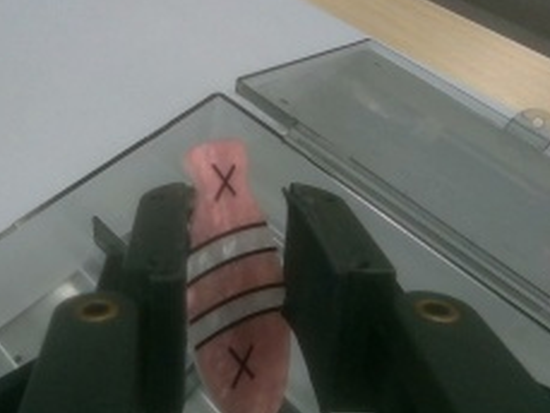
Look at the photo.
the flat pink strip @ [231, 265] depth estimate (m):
0.10
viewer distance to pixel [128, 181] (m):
0.17
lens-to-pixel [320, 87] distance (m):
0.26
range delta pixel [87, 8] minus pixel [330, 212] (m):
0.19
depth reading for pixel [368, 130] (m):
0.25
